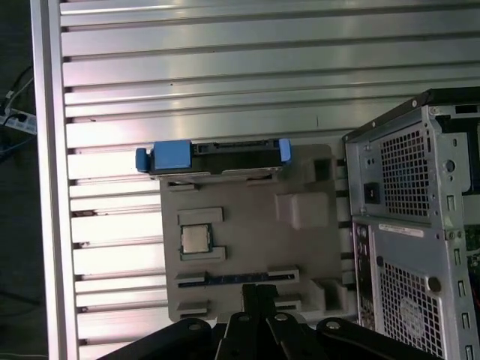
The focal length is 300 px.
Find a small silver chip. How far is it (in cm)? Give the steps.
Position in the image: (196, 235)
Edges: (181, 239), (210, 239)
Apparent span = 210 − 181 = 29 px
True span ≈ 3.4 cm
Distance from the camera = focal length × true span / apparent span = 300 × 3.4 / 29 = 35.2 cm
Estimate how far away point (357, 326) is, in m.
0.106
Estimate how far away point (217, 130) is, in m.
0.382
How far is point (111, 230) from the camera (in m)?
0.374
